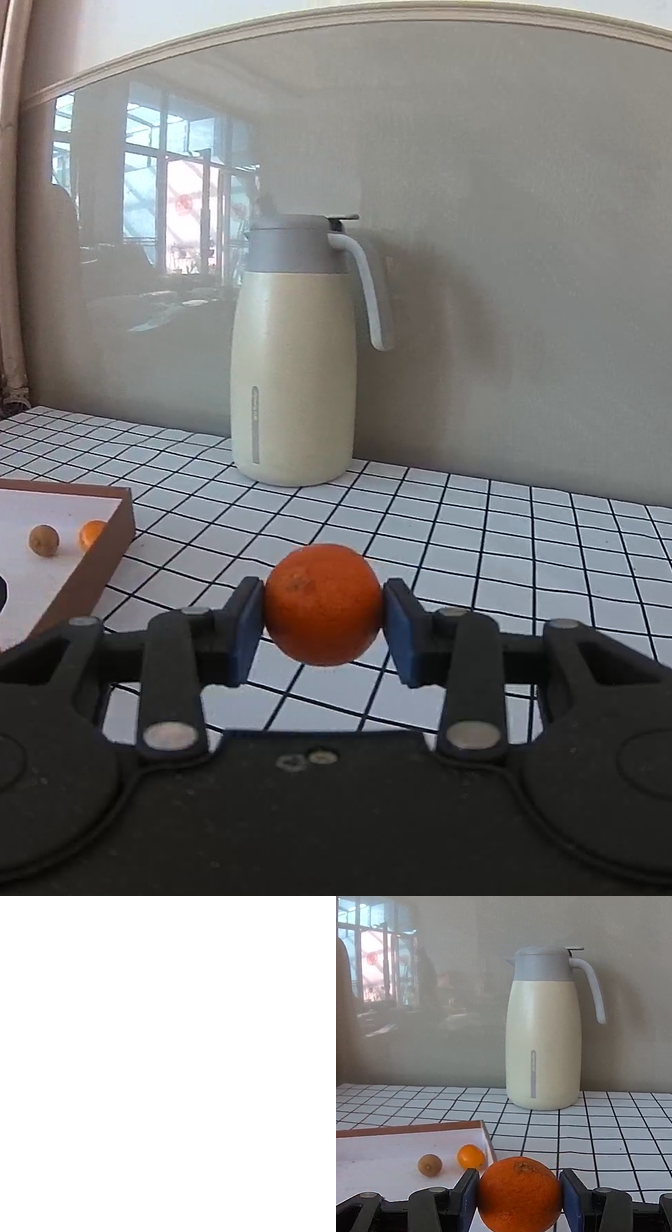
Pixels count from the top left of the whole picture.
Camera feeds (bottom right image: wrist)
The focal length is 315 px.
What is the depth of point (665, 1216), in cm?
8.2
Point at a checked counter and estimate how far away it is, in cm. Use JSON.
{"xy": [646, 1146], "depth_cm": 41.1}
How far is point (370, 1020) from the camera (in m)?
0.67
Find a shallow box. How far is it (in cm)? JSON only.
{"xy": [361, 1142], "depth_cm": 36.5}
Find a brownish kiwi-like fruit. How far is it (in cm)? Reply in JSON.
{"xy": [429, 1164], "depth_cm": 34.1}
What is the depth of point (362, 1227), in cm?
7.3
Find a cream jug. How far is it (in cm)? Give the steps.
Location: (544, 1033)
Endpoints: (550, 1110), (559, 947)
Span in the image = √((559 - 550)² + (1110 - 947)²) = 163 px
Real span ≈ 26.8 cm
Distance from the camera = focal length × real span / span in the image = 315 × 26.8 / 163 = 51.8 cm
